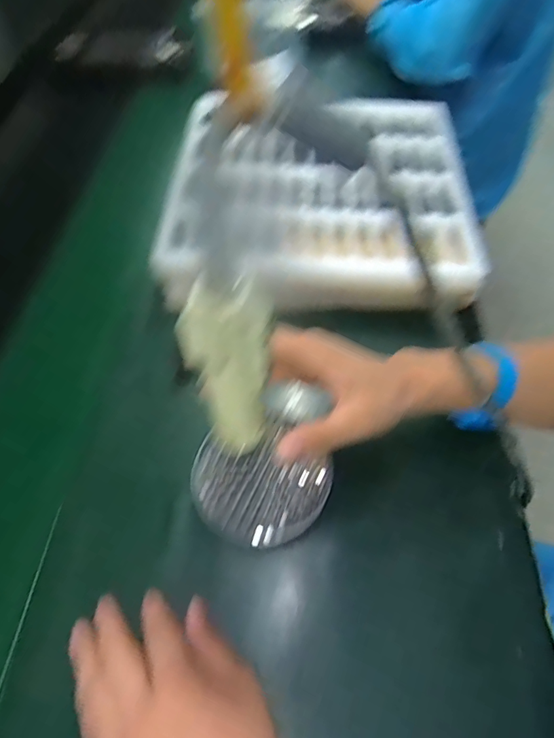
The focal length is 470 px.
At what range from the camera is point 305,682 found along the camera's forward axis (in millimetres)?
363

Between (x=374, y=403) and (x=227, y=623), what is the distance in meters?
0.215

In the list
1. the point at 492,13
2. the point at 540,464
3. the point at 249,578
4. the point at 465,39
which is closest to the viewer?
the point at 249,578

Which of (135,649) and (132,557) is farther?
(132,557)

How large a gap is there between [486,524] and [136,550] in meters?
0.296

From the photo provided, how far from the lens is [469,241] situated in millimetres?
496

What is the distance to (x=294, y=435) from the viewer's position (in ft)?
1.058

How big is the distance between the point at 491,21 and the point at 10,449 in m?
0.965

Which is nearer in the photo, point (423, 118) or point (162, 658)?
point (162, 658)

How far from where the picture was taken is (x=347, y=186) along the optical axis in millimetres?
539

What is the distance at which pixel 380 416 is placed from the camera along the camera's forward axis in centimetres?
34.0

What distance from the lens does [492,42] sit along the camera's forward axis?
0.848 meters

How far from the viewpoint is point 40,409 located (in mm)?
485

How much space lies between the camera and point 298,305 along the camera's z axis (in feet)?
1.774

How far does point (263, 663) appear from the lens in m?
0.369

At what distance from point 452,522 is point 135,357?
0.351 meters

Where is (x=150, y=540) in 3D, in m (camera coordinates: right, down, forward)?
(-0.106, 0.144, 0.397)

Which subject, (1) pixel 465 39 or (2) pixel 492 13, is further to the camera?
(1) pixel 465 39

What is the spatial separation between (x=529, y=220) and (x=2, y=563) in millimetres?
1103

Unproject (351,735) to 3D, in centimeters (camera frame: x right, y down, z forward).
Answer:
(5.4, 26.5, 34.2)

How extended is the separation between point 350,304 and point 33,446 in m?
0.364

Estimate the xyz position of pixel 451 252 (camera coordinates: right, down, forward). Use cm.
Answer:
(18.2, -12.1, 49.5)

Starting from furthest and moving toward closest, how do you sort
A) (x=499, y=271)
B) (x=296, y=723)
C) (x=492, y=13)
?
(x=499, y=271) > (x=492, y=13) > (x=296, y=723)
